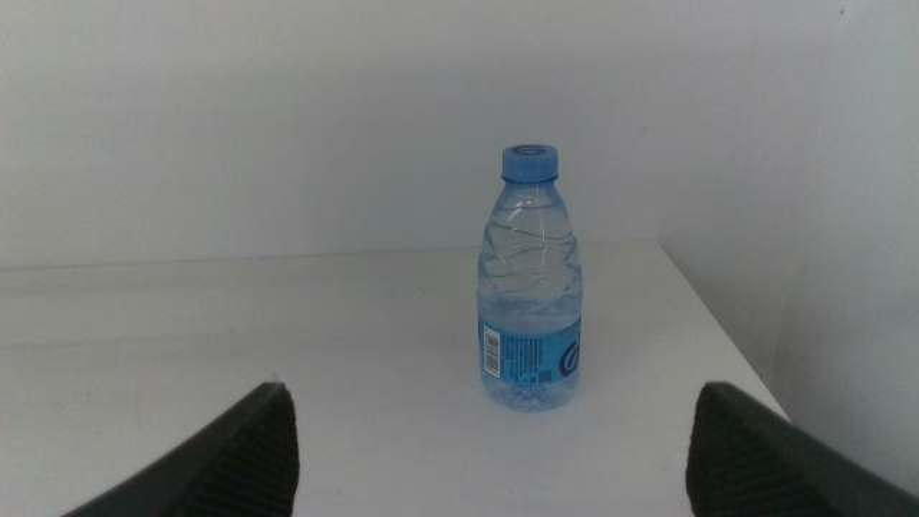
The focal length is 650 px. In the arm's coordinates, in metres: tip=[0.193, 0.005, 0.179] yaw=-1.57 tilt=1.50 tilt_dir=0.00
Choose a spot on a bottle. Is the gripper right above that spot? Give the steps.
Bottle: pixel (532, 293)
Spot straight below the gripper: below the picture
Error right in the picture ≈ 0.036 m
Error up in the picture ≈ 0.251 m
Picture right, in the arm's axes = (cos(yaw), sin(yaw)) = (cos(-1.57), sin(-1.57)) = (0.001, -1.000)
Picture up, in the arm's axes = (-sin(yaw), cos(yaw)) = (1.000, 0.001)
Move = error right · picture right + error up · picture up = 0.036 · (0.001, -1.000) + 0.251 · (1.000, 0.001) = (0.251, -0.036) m
New position = tip + move = (0.193, 0.005) + (0.251, -0.036) = (0.444, -0.031) m
Distance to move = √(0.251² + (-0.036)²) = 0.254 m
Lined up (within 0.02 m)? 0.254 ≥ 0.02, so no
